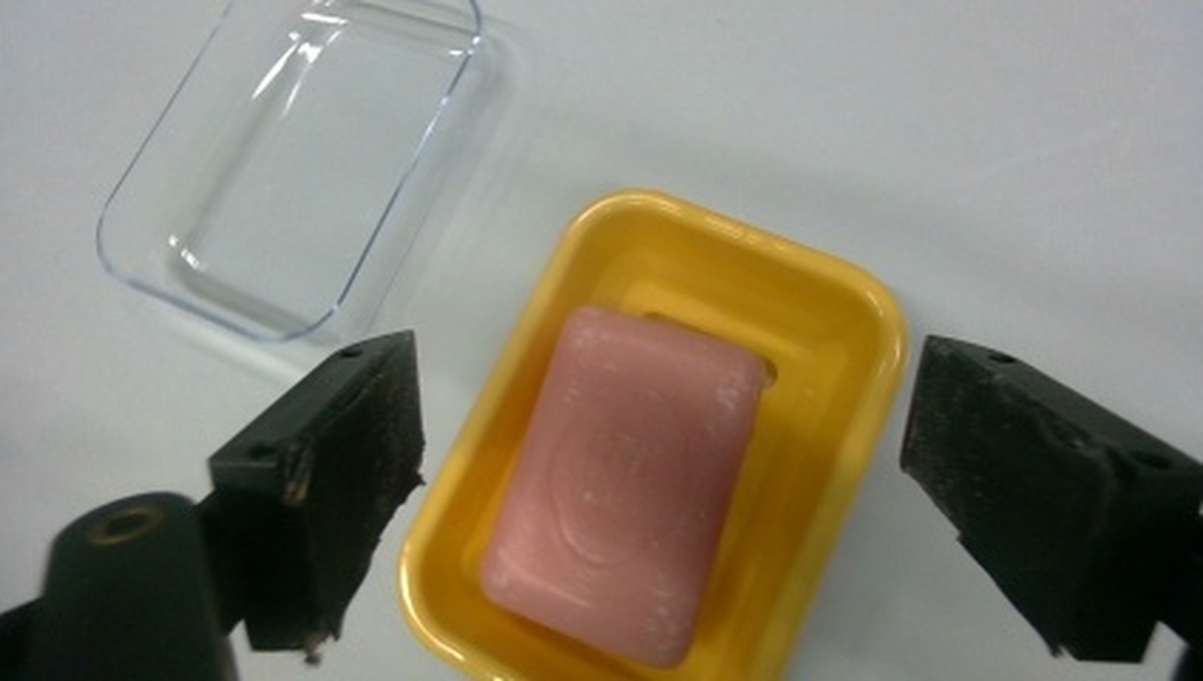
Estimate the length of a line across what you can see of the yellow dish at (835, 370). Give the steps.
Real size ~ 9.2 cm
Edge pixels: (480, 398), (835, 541)
Size in the image = sqrt((835 - 480)**2 + (541 - 398)**2) = 383 px
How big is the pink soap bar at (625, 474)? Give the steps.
Real size ~ 7.6 cm
Edge pixels: (575, 636), (672, 324)
Size in the image = sqrt((672 - 575)**2 + (636 - 324)**2) = 327 px
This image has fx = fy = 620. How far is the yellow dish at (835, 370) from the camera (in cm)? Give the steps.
Depth = focal length * real size / size in the image = 620 * 9.2 / 383 = 14.9 cm
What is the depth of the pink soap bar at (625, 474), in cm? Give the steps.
Depth = focal length * real size / size in the image = 620 * 7.6 / 327 = 14.4 cm
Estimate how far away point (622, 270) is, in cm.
18.0
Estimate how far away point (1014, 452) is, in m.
0.074
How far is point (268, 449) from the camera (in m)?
0.064
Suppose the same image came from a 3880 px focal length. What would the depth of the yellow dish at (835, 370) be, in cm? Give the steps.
Depth = focal length * real size / size in the image = 3880 * 9.2 / 383 = 93.2 cm
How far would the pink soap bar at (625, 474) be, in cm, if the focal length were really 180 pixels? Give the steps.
Depth = focal length * real size / size in the image = 180 * 7.6 / 327 = 4.2 cm
